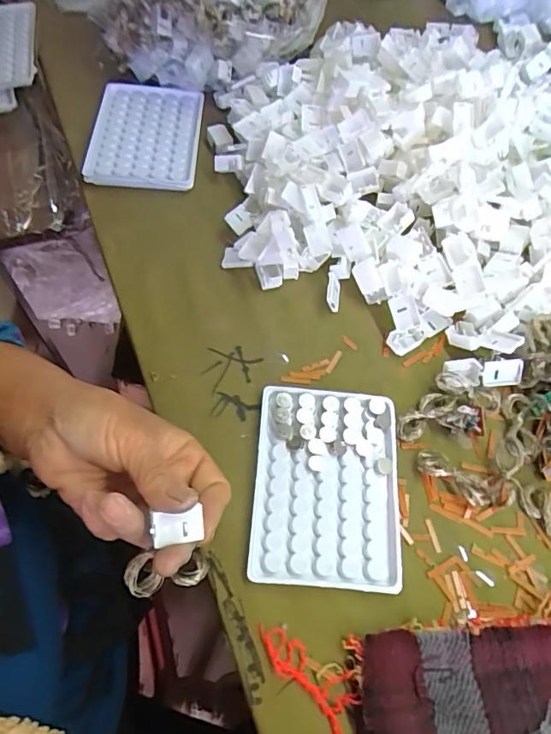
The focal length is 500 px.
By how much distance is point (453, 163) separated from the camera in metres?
0.40

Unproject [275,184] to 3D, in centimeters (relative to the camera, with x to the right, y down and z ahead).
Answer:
(0.0, -14.9, 41.0)

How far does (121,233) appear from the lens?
41.5 centimetres

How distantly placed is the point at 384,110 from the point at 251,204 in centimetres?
13.1

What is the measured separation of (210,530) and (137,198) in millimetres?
298

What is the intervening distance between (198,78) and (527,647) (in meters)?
0.51

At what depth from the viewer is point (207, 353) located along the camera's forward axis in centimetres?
37.2

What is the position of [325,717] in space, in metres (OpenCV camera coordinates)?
(0.028, 0.194, 0.277)

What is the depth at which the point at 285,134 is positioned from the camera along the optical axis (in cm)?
43.2

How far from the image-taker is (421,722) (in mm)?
266

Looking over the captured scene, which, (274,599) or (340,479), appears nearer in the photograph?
(274,599)

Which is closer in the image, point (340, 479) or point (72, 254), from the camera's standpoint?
point (340, 479)

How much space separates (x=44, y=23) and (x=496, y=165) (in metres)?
0.49

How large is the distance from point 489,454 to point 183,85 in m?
0.43

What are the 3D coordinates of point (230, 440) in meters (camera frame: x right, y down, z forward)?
(-0.031, 0.050, 0.345)

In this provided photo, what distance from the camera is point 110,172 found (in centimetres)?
43.5

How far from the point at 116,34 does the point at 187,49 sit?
2.93 inches

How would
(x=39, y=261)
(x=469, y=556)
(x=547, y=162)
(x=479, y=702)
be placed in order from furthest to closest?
(x=39, y=261) → (x=547, y=162) → (x=469, y=556) → (x=479, y=702)

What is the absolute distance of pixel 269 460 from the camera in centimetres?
33.7

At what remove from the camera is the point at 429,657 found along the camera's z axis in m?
0.28

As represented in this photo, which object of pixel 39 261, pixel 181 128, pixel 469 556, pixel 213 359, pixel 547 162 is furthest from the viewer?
pixel 39 261

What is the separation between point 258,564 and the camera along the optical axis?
304 mm

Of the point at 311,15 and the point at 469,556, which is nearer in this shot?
the point at 469,556
